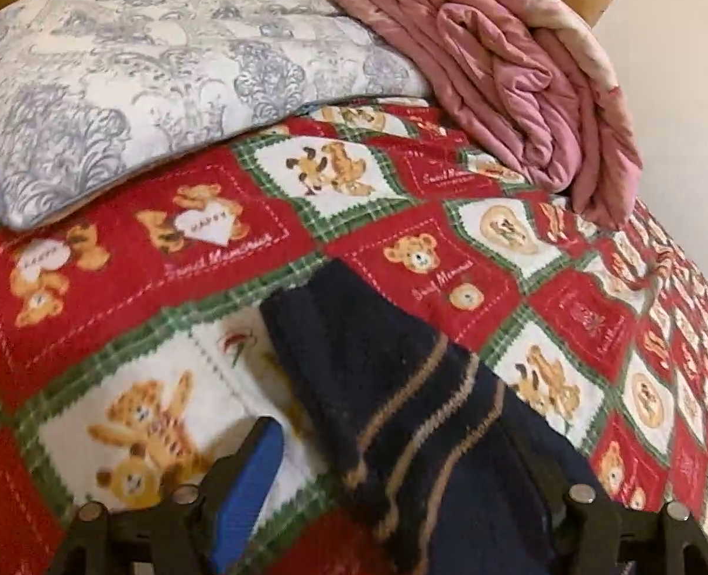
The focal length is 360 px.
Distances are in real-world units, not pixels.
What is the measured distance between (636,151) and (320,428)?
1.367ft

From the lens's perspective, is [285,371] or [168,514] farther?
[285,371]

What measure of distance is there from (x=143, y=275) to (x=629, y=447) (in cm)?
28.9

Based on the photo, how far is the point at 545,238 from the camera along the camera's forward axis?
0.855 feet

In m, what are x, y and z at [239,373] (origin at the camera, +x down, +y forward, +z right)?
(0.029, 0.119, -0.041)

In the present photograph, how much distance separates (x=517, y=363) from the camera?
17.3 centimetres

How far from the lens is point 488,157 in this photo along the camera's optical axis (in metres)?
0.318

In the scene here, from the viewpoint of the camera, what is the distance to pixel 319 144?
221 millimetres

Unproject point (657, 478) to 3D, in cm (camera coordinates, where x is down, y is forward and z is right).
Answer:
(12.9, 15.7, 21.6)

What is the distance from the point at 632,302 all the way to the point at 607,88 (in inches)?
8.64

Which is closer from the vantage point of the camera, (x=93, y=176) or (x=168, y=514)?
(x=168, y=514)

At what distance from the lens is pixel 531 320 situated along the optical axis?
19.6 centimetres

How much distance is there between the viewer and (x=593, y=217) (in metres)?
0.351

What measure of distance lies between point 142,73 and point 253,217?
0.103 metres

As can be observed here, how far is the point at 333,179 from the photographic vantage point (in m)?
0.206

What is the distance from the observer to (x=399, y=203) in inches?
8.42

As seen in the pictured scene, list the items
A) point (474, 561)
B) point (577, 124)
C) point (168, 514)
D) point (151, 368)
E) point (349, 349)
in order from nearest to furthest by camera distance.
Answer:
point (168, 514) → point (474, 561) → point (151, 368) → point (349, 349) → point (577, 124)

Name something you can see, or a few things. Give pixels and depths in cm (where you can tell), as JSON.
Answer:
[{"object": "folded pink blanket", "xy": [512, 72], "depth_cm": 28.5}, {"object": "grey patterned pillow", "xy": [149, 60]}]
